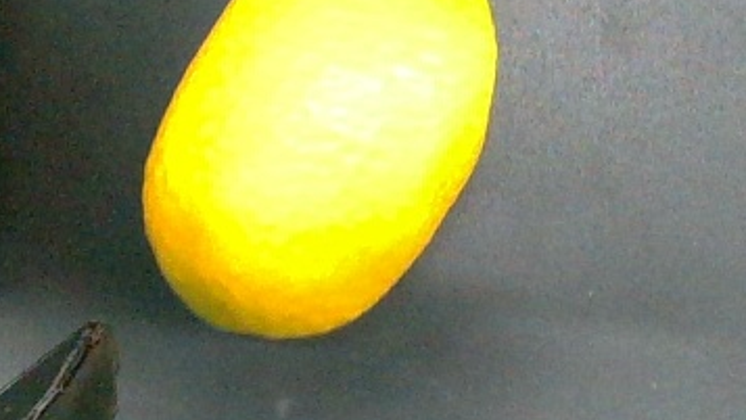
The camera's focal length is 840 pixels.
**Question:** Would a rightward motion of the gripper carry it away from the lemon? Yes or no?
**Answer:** yes

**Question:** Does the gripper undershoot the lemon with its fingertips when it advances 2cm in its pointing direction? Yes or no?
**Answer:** yes

